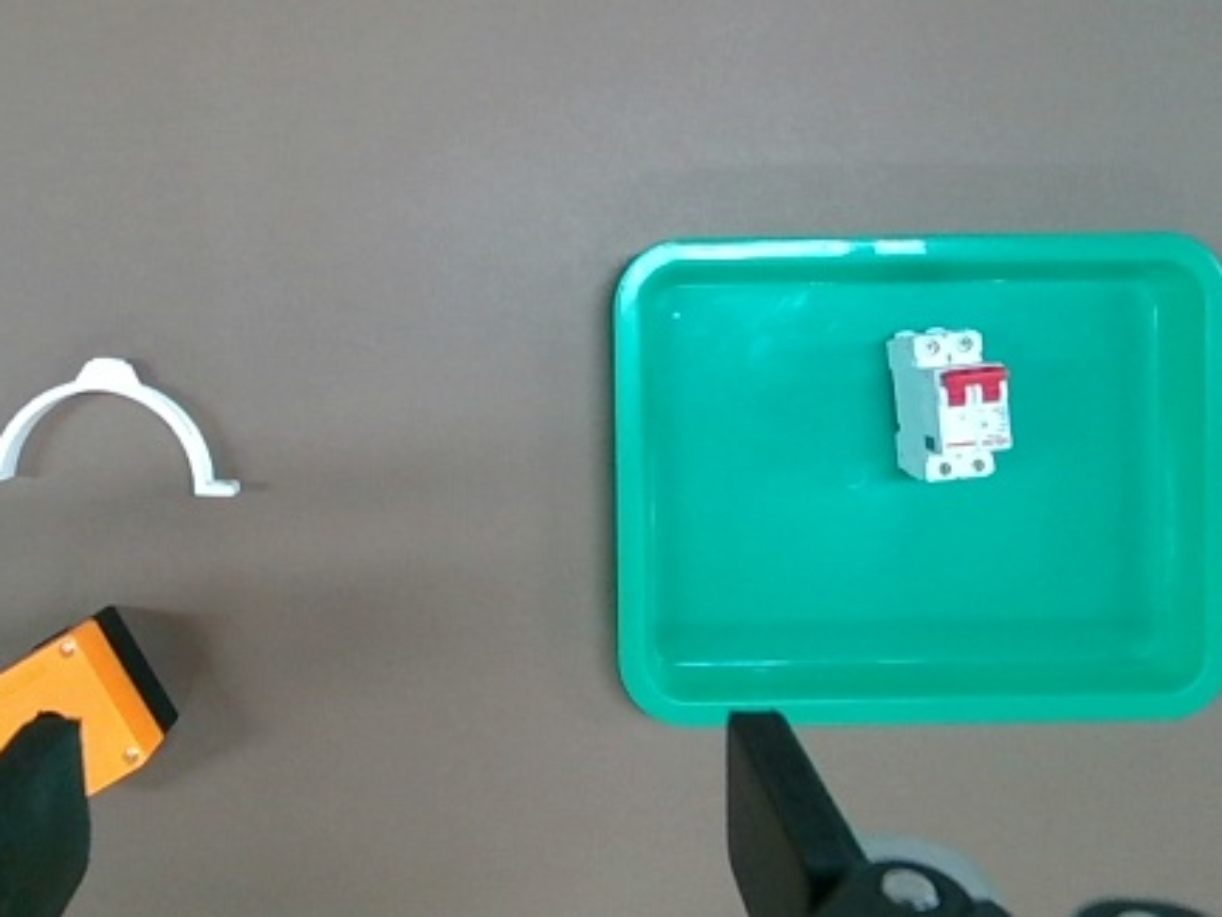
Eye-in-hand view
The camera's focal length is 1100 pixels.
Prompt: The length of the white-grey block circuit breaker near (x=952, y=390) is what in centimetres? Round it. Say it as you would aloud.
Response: Eight centimetres

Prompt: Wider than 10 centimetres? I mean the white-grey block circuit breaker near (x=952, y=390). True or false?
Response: False

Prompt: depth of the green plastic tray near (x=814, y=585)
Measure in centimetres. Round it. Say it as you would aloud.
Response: Sixty-one centimetres

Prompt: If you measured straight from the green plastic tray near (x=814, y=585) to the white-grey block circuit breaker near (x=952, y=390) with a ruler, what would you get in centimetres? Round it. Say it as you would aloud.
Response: Fourteen centimetres

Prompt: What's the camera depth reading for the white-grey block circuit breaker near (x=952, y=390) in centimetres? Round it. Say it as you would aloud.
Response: Fifty-four centimetres

